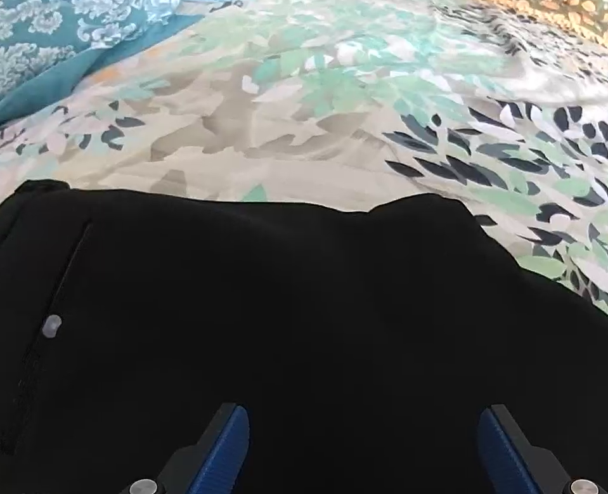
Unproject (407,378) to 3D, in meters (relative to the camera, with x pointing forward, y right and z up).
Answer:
(0.158, 0.045, -0.057)

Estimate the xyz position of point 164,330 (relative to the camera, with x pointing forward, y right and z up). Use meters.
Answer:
(0.161, -0.062, -0.034)

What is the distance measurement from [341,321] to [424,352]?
41 mm

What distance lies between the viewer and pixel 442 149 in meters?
0.308

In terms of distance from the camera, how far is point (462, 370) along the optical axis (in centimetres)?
16.1

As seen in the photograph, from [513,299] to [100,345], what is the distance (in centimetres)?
20.6

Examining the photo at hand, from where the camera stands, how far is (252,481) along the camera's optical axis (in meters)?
0.131

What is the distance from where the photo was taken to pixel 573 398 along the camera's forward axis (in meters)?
0.147

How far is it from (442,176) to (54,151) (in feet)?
1.115

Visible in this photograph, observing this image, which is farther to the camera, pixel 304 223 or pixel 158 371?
pixel 304 223

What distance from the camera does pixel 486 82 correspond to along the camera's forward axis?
406mm

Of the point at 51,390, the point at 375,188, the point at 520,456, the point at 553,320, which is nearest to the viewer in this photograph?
the point at 520,456

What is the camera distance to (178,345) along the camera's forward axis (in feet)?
0.521

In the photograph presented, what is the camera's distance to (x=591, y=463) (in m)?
0.126

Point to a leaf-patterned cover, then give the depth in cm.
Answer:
[429,97], 36.8 cm

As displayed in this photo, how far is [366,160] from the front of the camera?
28.8cm

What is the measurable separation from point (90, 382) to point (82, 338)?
20mm

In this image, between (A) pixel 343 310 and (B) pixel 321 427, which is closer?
(B) pixel 321 427
